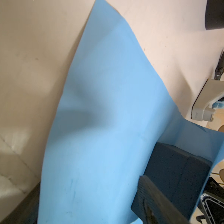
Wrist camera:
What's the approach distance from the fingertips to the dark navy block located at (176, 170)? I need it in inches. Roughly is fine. About 3 inches, forward only.
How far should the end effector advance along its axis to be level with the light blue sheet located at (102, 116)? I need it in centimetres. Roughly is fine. 4 centimetres in the pointing direction.
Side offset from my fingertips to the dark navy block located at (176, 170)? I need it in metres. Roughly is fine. For the dark navy block located at (176, 170): 0.13 metres to the right.
